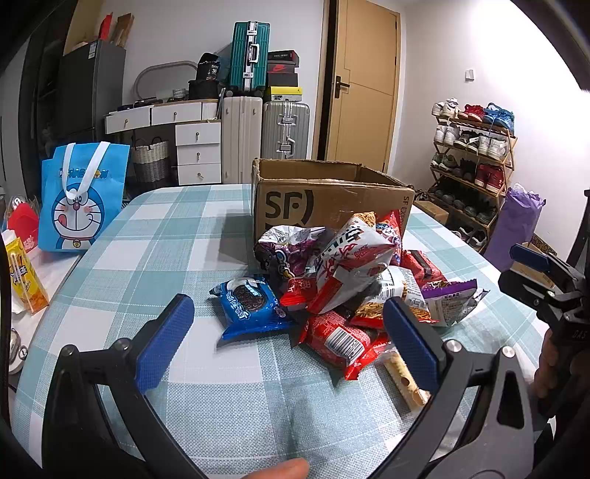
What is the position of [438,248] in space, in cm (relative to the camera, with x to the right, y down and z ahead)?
(27.5, 3.3, 34.6)

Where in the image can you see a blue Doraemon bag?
(83, 199)

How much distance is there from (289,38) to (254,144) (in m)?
1.183

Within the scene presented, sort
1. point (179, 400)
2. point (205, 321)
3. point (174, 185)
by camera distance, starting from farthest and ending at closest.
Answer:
point (174, 185) > point (205, 321) > point (179, 400)

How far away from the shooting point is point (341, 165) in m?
0.384

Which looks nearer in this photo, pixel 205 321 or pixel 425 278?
pixel 205 321

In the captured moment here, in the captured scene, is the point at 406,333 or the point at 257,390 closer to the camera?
the point at 406,333

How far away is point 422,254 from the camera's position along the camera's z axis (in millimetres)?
270

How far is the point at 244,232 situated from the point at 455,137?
1690 mm

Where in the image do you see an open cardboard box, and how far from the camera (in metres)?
[328,199], 0.245 metres

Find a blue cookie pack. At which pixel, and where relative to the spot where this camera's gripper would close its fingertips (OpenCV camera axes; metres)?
(249, 306), offset (-0.032, 0.030, 0.054)

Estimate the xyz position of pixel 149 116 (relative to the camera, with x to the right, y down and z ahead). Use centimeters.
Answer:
(-101.2, -84.0, 128.6)

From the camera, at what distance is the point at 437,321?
0.575 ft

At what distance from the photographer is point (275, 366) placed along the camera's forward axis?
162 mm

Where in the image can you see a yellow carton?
(24,276)

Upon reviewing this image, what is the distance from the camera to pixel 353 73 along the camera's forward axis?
173.2 centimetres

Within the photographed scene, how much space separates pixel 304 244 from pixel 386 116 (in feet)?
8.284

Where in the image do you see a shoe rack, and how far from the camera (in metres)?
(472, 158), 1.220 metres

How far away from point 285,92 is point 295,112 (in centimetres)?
23.5

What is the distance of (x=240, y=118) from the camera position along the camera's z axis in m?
1.481

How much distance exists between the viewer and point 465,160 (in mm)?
1269

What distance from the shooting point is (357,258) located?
160 millimetres
